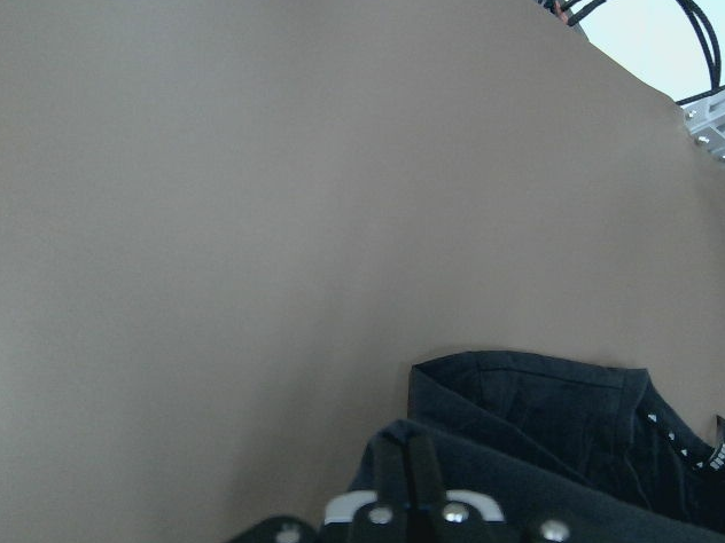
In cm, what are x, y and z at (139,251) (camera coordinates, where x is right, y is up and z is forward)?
(-10.7, 1.0, 25.7)

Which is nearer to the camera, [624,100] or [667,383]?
[667,383]

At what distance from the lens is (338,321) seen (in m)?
0.29

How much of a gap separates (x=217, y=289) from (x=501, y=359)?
176 millimetres

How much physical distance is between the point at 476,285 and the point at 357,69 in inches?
6.09

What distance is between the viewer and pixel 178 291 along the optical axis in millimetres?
261

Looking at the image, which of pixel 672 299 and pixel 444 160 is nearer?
pixel 444 160

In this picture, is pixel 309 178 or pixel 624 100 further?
pixel 624 100

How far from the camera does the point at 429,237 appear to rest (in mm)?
329

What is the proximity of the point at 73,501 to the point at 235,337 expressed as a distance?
0.318 ft

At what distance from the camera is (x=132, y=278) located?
25.2 cm

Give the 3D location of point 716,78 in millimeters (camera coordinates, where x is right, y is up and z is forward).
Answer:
(324, 177, 487)

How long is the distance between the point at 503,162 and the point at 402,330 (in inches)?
5.71

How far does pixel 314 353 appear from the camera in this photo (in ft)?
0.93

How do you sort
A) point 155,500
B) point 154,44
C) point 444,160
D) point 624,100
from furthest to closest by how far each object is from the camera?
point 624,100 > point 444,160 > point 154,44 > point 155,500

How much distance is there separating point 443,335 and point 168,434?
16.0 cm

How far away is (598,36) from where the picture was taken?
0.54 meters

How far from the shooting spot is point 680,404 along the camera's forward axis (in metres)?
0.39

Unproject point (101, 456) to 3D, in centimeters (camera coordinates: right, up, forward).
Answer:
(-11.3, -8.0, 23.1)

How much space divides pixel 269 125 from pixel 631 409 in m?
0.30

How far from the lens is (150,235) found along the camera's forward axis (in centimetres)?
26.0

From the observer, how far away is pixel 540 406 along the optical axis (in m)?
0.34

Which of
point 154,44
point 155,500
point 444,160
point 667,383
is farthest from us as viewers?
point 667,383
